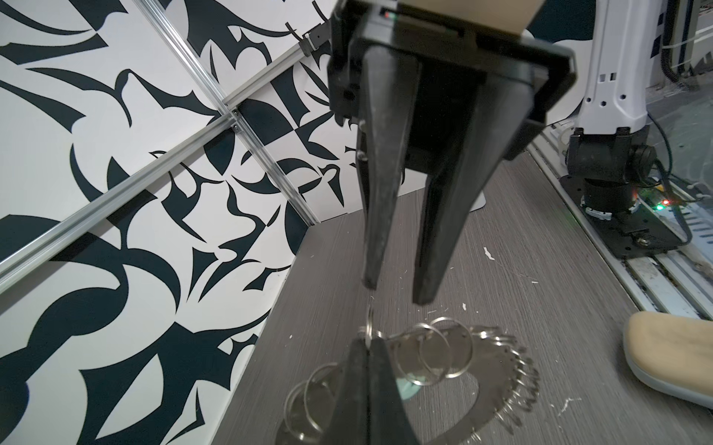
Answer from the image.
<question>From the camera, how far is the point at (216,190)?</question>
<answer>Roughly 67.2 centimetres from the viewpoint.</answer>
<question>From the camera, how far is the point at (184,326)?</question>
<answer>Roughly 52.3 centimetres from the viewpoint.</answer>
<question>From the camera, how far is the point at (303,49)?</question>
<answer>Roughly 60.9 centimetres from the viewpoint.</answer>
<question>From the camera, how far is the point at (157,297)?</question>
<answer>Roughly 49.6 centimetres from the viewpoint.</answer>
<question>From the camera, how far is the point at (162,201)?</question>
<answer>Roughly 54.7 centimetres from the viewpoint.</answer>
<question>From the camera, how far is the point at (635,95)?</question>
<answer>Roughly 31.6 centimetres from the viewpoint.</answer>
